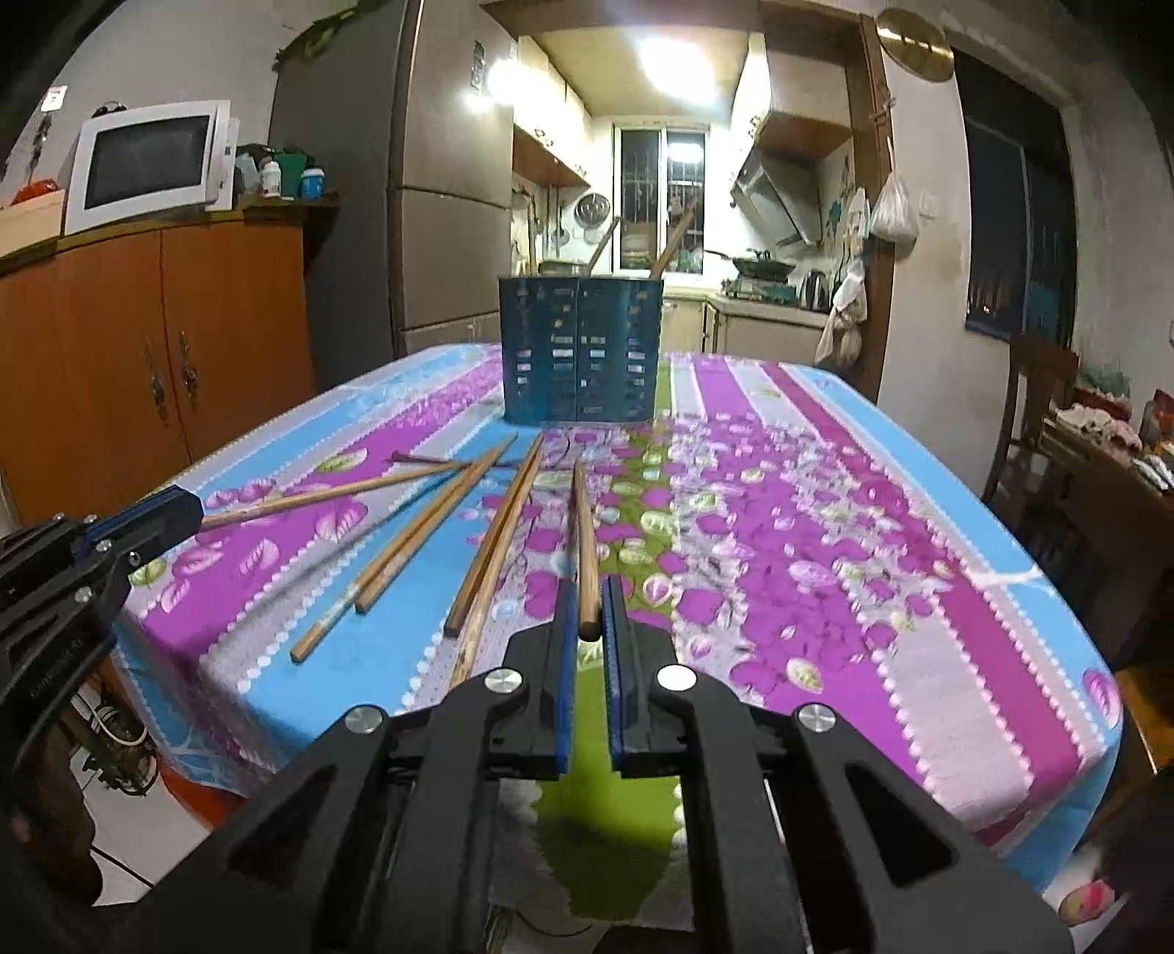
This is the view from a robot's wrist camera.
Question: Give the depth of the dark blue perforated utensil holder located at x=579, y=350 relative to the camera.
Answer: 388 millimeters

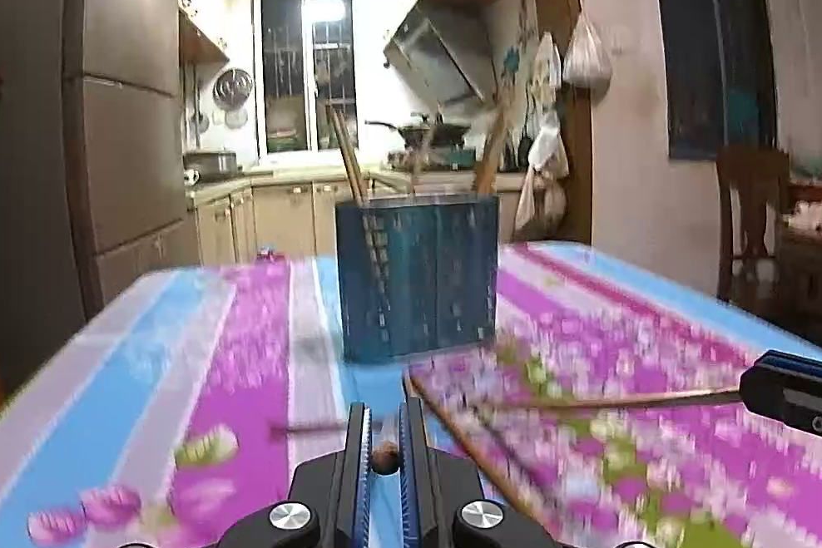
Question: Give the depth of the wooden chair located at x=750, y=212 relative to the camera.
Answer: 1732 millimeters

